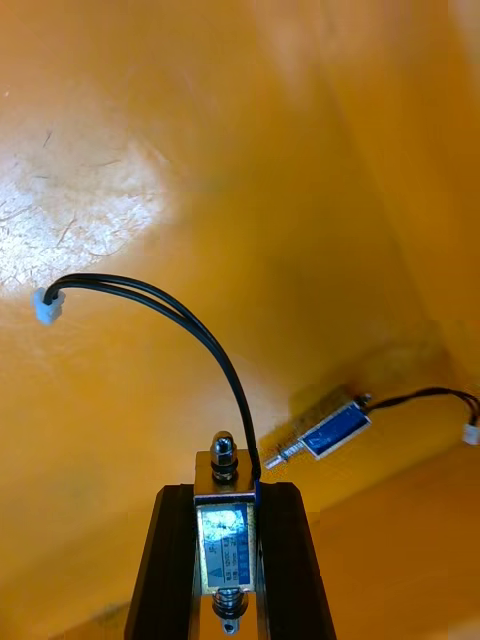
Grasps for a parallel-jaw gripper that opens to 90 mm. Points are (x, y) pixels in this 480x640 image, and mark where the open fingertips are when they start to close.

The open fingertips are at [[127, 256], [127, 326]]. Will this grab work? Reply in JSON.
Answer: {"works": true}

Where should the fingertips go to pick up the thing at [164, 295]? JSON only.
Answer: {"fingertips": [[134, 326], [144, 260]]}

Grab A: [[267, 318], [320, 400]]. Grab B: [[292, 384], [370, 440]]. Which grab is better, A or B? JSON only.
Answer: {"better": "B", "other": "finger_hits_object"}

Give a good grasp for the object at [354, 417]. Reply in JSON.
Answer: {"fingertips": [[303, 391], [351, 443]]}

